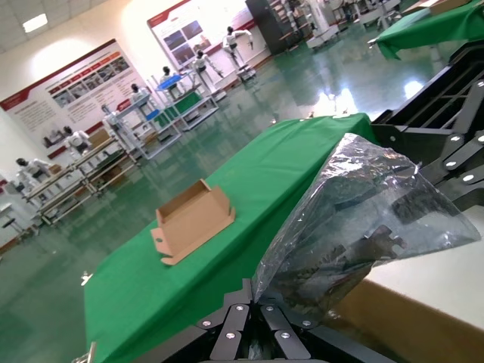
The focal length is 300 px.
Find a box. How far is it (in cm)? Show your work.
Pixel: (200, 212)
Endpoints: (155, 244), (224, 194)
Span in pixels = √((224 - 155)² + (244 - 194)²) = 85 px
Real span ≈ 29.5 cm
Distance = focal length · real span / span in pixels = 300 · 29.5 / 85 = 104.1 cm
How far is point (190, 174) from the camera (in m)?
4.397
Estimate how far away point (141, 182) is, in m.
5.530
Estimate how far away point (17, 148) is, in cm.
676.5
